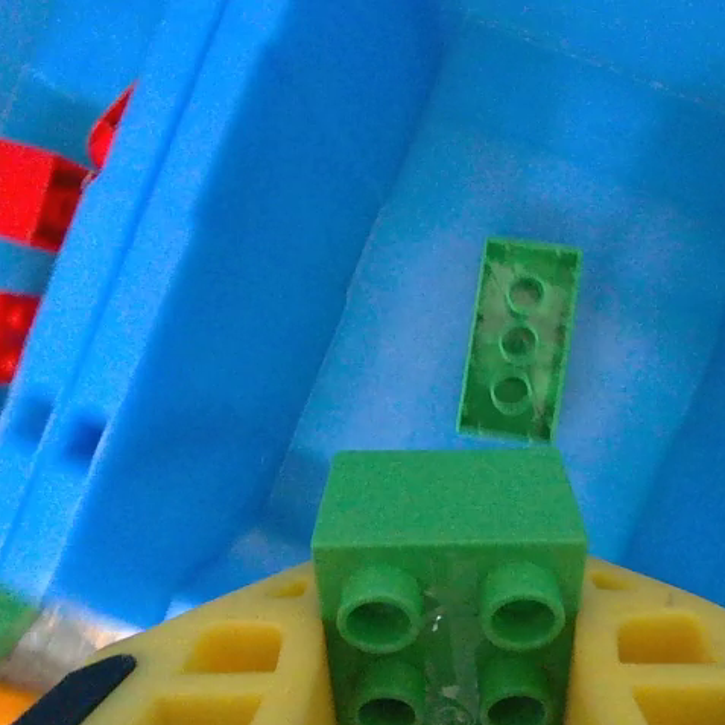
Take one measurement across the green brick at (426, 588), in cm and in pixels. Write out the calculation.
True size ≈ 3.1 cm
Edges: (319, 588), (579, 588)
Size in pixels = 579 − 319 = 260 px
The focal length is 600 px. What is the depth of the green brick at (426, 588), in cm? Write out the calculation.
Depth = focal length × true size / size in pixels = 600 × 3.1 / 260 = 7.2 cm
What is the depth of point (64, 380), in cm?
11.1
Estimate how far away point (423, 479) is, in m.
0.077
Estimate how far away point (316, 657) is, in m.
0.064
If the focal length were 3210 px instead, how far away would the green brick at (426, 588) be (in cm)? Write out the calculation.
Depth = focal length × true size / size in pixels = 3210 × 3.1 / 260 = 38.3 cm
